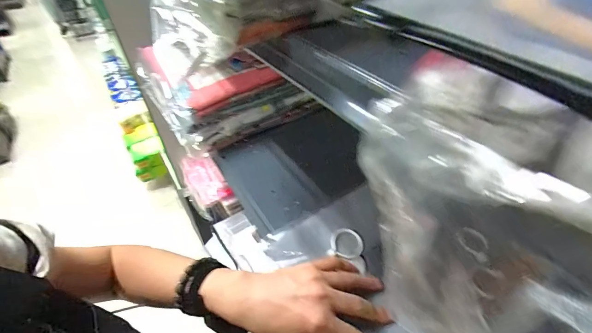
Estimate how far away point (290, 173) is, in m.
0.708
